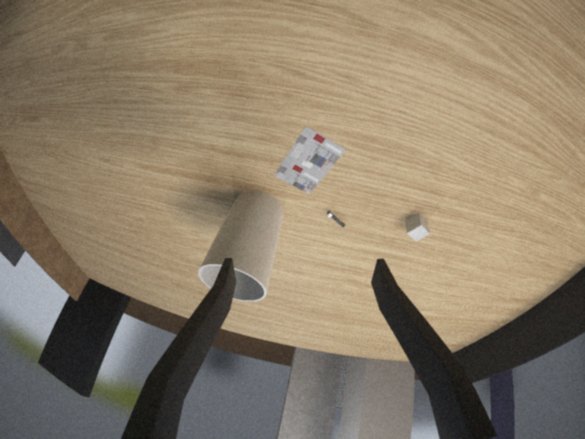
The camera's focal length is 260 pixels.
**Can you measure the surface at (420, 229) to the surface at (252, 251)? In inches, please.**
8.7

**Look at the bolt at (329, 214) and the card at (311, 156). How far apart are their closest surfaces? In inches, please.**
1.6

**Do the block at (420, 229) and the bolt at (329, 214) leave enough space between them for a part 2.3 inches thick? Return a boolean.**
True

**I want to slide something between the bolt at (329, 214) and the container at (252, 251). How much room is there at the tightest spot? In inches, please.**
2.5

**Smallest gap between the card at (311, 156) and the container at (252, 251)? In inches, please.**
1.3

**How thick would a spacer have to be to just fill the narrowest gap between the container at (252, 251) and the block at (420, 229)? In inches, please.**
7.0

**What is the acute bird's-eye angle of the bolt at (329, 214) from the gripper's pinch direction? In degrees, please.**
41

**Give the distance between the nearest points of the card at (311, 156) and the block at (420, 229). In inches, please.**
5.4

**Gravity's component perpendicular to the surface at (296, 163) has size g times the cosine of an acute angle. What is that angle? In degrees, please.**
0

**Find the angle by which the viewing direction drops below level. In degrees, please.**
42

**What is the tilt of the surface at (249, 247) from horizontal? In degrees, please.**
87

